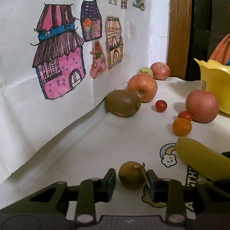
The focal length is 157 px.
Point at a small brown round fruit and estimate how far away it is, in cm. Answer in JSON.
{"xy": [132, 174], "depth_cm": 15.2}
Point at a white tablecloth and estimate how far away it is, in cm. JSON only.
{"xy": [108, 141], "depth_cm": 22.7}
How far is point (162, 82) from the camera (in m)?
0.48
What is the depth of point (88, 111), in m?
0.22
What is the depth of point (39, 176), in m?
0.16
